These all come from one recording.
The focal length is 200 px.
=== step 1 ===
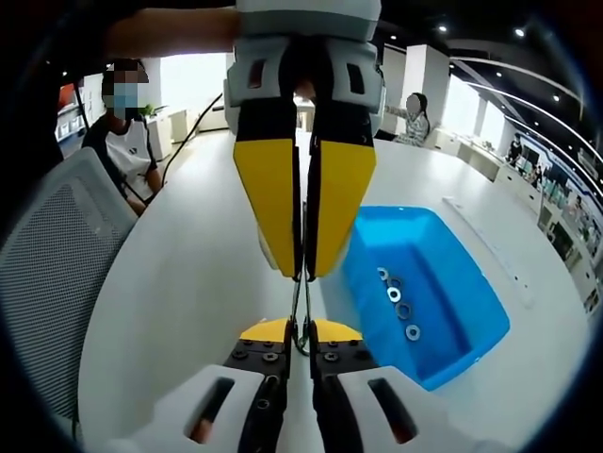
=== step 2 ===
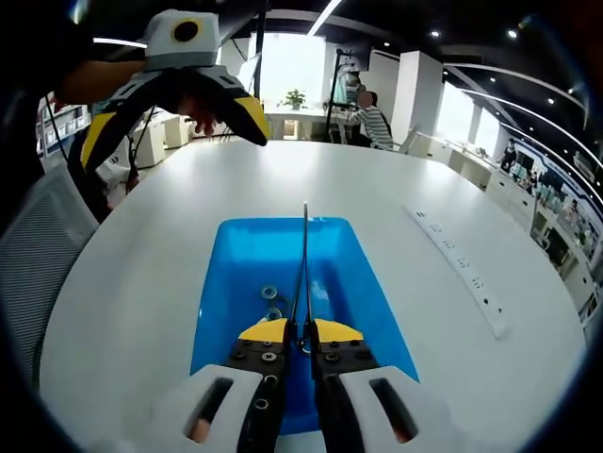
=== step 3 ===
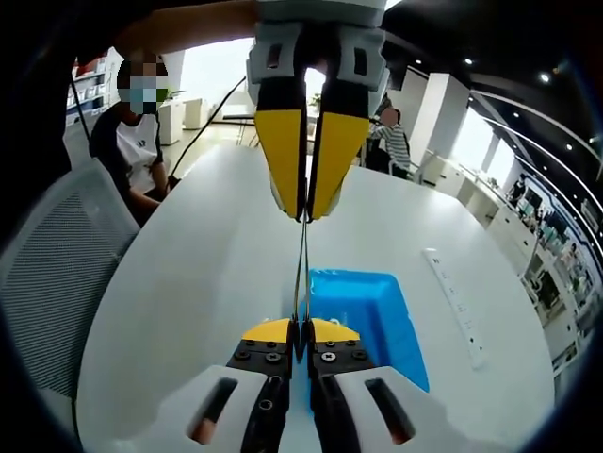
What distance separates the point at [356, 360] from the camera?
around 6.5 cm
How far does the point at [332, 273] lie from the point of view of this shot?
around 22.5 cm
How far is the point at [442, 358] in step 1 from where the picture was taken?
around 11.3 cm
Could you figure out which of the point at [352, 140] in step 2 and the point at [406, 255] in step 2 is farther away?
the point at [352, 140] in step 2
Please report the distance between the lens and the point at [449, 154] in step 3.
around 323.9 cm
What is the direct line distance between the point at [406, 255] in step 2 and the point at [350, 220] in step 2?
around 9.6 cm
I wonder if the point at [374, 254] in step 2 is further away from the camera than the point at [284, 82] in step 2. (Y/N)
N
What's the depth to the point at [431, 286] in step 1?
around 17.5 cm
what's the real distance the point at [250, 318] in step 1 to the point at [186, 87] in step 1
around 462.5 cm
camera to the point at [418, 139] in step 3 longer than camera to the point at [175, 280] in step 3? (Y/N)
Y
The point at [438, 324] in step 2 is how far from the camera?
around 15.2 cm
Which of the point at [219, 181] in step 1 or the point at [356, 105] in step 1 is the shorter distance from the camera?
the point at [356, 105] in step 1
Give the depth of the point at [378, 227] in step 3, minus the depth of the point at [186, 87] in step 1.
-233.3 cm
